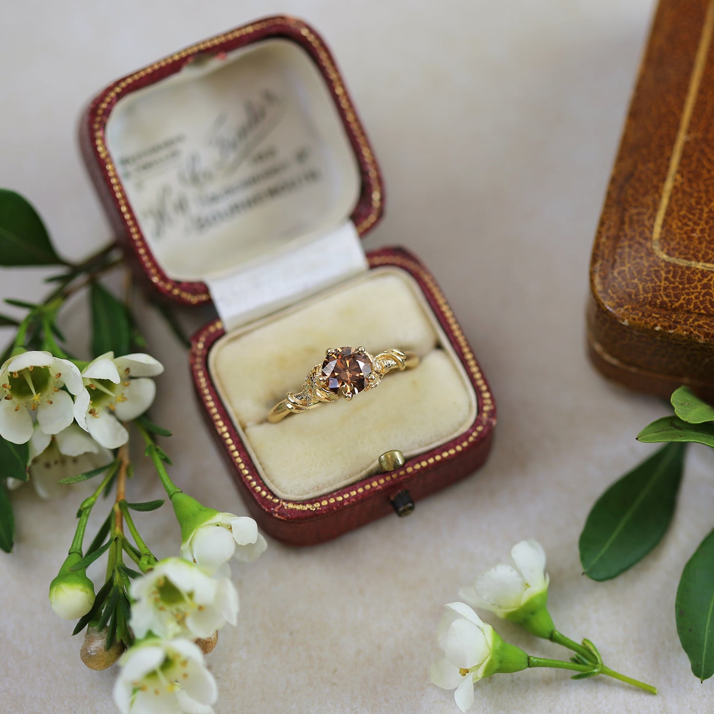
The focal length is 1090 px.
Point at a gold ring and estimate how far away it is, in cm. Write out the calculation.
Position in the image: (342, 378)
Endpoints: (268, 414), (412, 352)
Apparent span = √((412 − 268)² + (414 − 352)²) = 157 px
True span ≈ 2.2 cm
Distance from the camera = focal length × true span / apparent span = 1090 × 2.2 / 157 = 15.3 cm
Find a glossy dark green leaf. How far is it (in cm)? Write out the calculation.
Position in the image: (632, 515)
Endpoints: (588, 576), (682, 445)
Apparent span = √((682 − 588)² + (576 − 445)²) = 161 px
True span ≈ 2.4 cm
Distance from the camera = focal length × true span / apparent span = 1090 × 2.4 / 161 = 16.2 cm
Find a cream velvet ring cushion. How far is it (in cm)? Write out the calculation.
Position in the image: (342, 422)
Endpoints: (231, 415), (453, 351)
Apparent span = √((453 − 231)² + (415 − 351)²) = 231 px
True span ≈ 3.4 cm
Distance from the camera = focal length × true span / apparent span = 1090 × 3.4 / 231 = 16.0 cm
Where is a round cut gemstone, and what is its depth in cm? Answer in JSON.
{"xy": [346, 371], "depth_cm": 15.0}
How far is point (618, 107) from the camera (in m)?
0.193
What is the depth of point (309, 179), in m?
0.180
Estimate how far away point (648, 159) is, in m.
0.165
